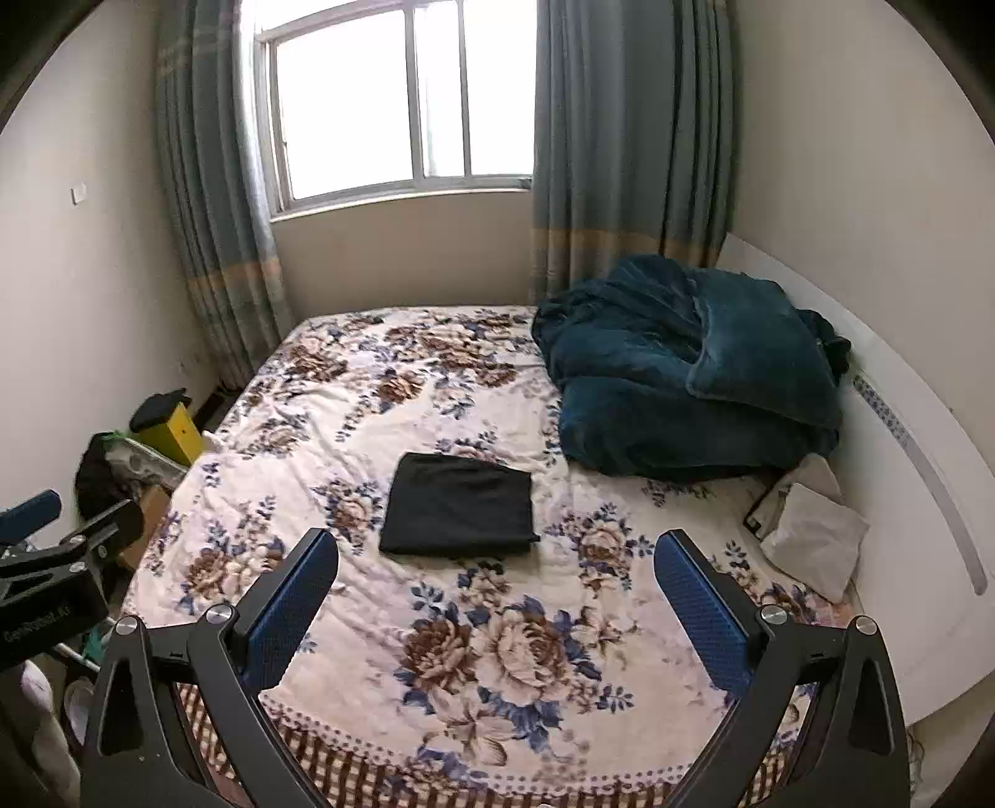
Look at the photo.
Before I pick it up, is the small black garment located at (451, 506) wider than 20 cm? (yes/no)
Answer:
Yes
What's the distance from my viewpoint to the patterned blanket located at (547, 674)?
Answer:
51.9 cm
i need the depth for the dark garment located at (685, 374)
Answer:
71.4 cm
